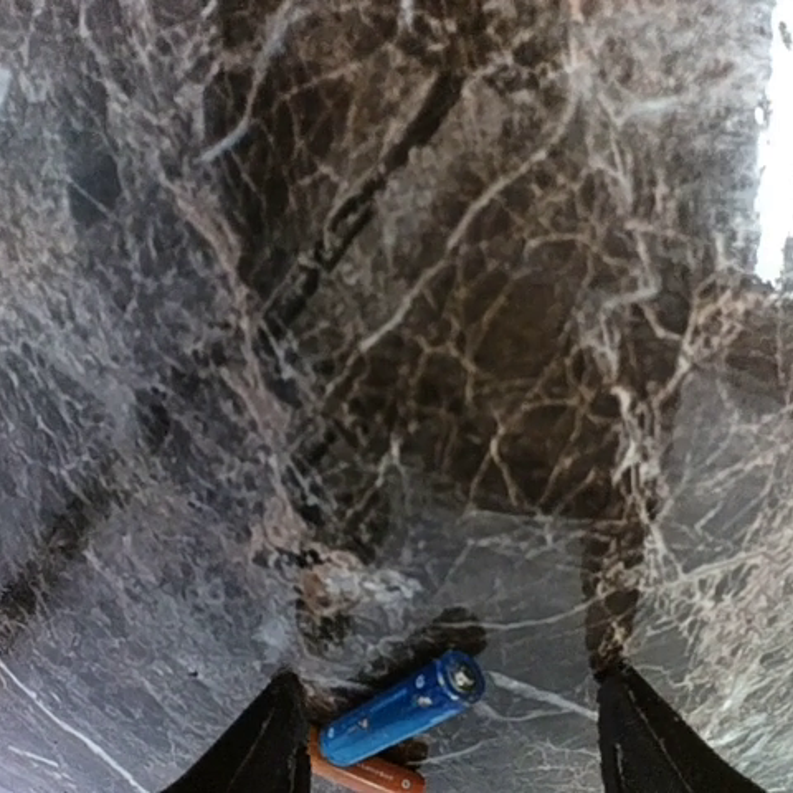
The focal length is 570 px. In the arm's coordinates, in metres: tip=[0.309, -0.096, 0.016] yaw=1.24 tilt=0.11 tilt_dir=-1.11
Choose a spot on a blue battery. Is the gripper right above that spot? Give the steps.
Blue battery: at (446, 686)
Going straight down, the gripper lands at: (455, 699)
Gap right in the picture ≈ -0.001 m
Gap up in the picture ≈ 0.010 m
Picture right, in the arm's axes = (cos(yaw), sin(yaw)) = (cos(1.24), sin(1.24)) = (0.325, 0.946)
Picture up, in the arm's axes = (-sin(yaw), cos(yaw)) = (-0.946, 0.325)
Move = gap right * picture right + gap up * picture up = -0.001 * (0.325, 0.946) + 0.010 * (-0.946, 0.325) = (-0.010, 0.002) m
New position = tip + move = (0.309, -0.096) + (-0.010, 0.002) = (0.299, -0.094) m
Length of the move = sqrt((-0.010)^2 + 0.002^2) = 0.010 m
Lined up (within 0.02 m)? 0.010 < 0.02, so yes
